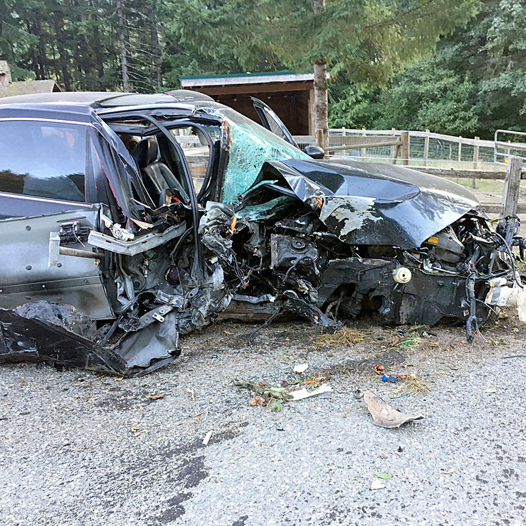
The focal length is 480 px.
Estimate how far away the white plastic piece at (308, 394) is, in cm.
324.0
